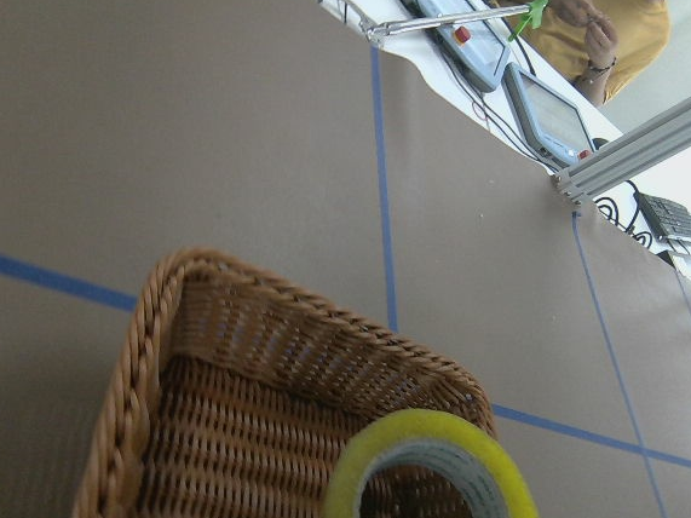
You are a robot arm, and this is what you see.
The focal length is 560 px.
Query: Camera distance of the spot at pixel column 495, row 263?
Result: about 0.627 meters
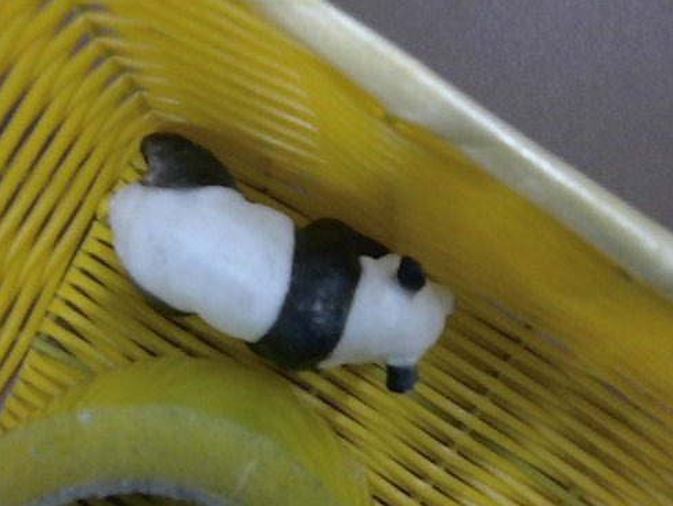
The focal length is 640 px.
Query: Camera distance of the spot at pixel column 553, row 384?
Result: about 0.173 meters
